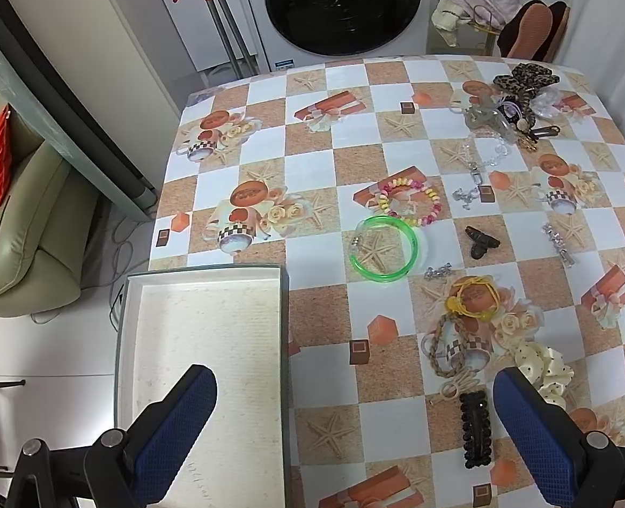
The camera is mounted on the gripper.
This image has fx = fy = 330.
What's the depth of the surface at (262, 363) in this frame? Give it in millimetres. Leave out the unit.
=> 334
what is the distance from camera to the surface at (402, 35) minus the distance to the surface at (266, 120)
Give it in millimetres. Leave out the unit.
=> 467
Measure the straight-line distance from the surface at (386, 357) to the surface at (266, 120). Give it in millimetres. Leave out the unit.
=> 379
In this picture, how far from the camera is the surface at (270, 340)? Give it in millimetres. Leave out the unit.
=> 343
Checking: how far is the surface at (162, 173) from my camera right now? Give it in millimetres. Leave out the unit.
=> 1113
What is the depth value of the surface at (436, 103)? Give it in millimetres. Leave out the unit.
=> 440
dist the surface at (262, 363) to the surface at (270, 340)? Give it in millimetres. Leave out the unit.
=> 26
